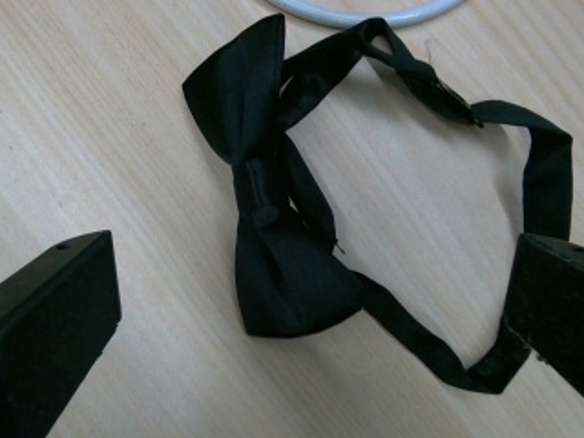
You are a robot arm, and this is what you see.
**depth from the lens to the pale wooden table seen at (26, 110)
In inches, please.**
5

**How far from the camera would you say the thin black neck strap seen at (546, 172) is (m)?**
0.15

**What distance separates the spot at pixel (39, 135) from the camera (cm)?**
14

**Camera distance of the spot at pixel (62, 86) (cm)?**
14

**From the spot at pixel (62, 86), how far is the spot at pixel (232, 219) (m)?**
0.08

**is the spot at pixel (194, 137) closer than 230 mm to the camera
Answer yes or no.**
Yes

